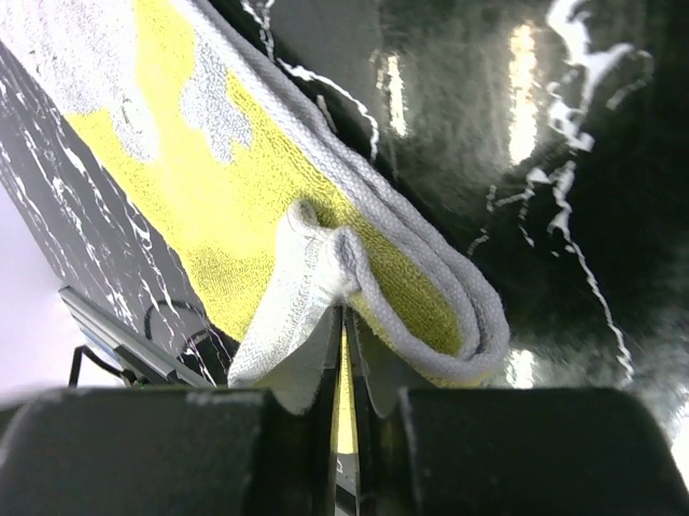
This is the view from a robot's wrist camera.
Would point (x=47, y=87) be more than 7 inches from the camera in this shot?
Yep
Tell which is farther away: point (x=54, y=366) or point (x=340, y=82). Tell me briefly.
Point (x=54, y=366), by depth.
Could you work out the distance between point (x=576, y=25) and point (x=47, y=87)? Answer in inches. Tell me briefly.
Looks like 10.0 inches.
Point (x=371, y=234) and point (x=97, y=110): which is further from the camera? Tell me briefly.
Probably point (x=97, y=110).
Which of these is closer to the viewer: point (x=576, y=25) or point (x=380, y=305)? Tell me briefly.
Point (x=576, y=25), I think.
